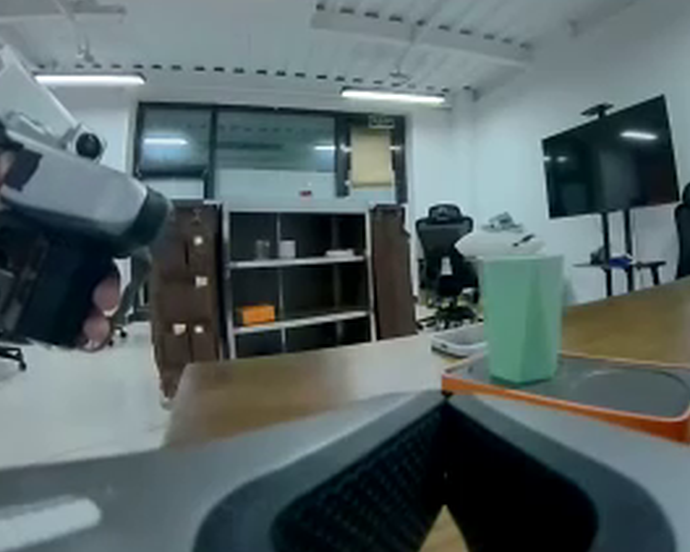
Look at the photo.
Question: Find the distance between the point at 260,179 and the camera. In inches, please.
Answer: 195.5

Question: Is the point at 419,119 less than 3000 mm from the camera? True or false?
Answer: False

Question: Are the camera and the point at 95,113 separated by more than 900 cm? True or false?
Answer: False

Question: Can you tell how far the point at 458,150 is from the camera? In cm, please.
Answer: 487.2

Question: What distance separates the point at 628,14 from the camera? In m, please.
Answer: 2.241

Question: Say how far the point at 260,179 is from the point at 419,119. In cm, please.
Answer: 220.3

